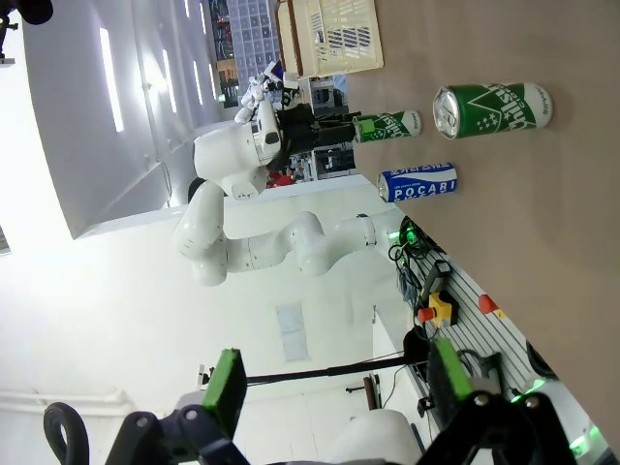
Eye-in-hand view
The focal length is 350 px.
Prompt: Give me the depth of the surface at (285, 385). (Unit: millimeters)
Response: 2710 millimeters

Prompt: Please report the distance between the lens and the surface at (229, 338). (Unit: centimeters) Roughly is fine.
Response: 240 centimeters

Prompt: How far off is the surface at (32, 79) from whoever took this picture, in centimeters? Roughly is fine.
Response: 149 centimeters

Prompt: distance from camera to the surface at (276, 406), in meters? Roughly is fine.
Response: 2.72 meters

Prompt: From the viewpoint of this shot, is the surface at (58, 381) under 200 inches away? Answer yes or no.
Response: Yes

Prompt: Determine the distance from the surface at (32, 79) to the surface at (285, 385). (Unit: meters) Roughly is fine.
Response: 2.92 meters

